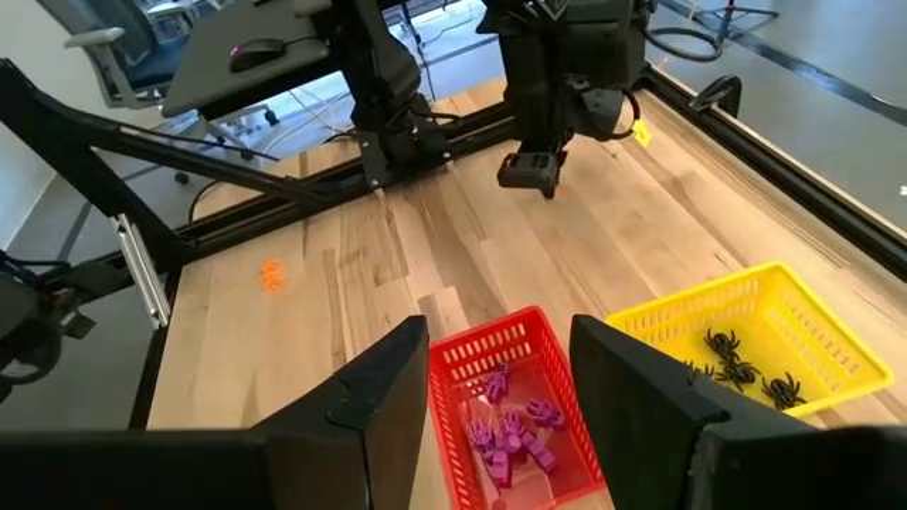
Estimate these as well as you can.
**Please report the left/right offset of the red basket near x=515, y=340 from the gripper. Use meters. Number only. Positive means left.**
-0.036

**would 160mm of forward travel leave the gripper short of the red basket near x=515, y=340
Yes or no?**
yes

